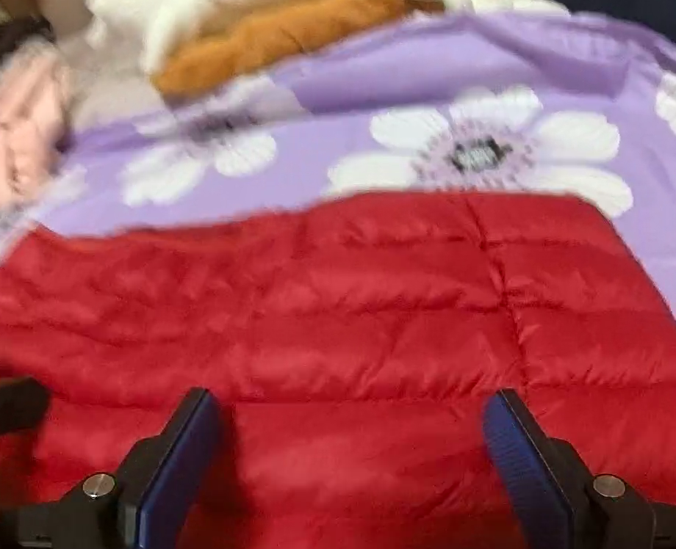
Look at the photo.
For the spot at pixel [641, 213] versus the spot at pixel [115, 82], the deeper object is the spot at pixel [115, 82].
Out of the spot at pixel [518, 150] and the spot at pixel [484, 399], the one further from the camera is the spot at pixel [518, 150].
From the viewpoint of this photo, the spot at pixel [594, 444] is 104 mm away.
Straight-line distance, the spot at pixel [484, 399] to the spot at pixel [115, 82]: 709 mm.
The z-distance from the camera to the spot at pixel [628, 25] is 312 mm.
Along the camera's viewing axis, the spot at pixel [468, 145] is 346 mm out.
